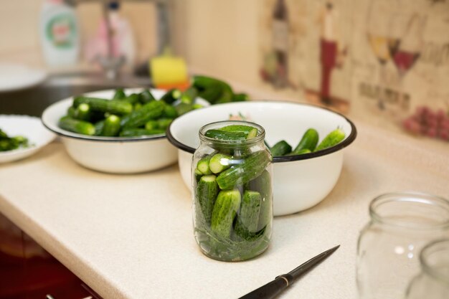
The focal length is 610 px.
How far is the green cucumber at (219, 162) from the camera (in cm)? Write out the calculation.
Opposite edges: (208, 163), (228, 163)
Actual size ≈ 2.8 cm
Apparent size = 228 − 208 = 20 px
Distance from the camera = focal length × actual size / apparent size = 610 × 2.8 / 20 = 85.4 cm
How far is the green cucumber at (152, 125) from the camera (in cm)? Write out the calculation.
Opposite edges: (144, 125), (158, 125)
Actual size ≈ 3.0 cm
Apparent size = 158 − 144 = 14 px
Distance from the camera = focal length × actual size / apparent size = 610 × 3.0 / 14 = 130.7 cm
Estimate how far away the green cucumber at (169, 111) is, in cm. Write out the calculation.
Opposite edges: (162, 113), (177, 113)
Actual size ≈ 3.2 cm
Apparent size = 177 − 162 = 15 px
Distance from the camera = focal length × actual size / apparent size = 610 × 3.2 / 15 = 130.1 cm
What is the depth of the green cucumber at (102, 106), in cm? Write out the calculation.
Opposite edges: (73, 102), (132, 108)
Actual size ≈ 12.9 cm
Apparent size = √((132 − 73)² + (108 − 102)²) = 59 px
Distance from the camera = focal length × actual size / apparent size = 610 × 12.9 / 59 = 133.4 cm
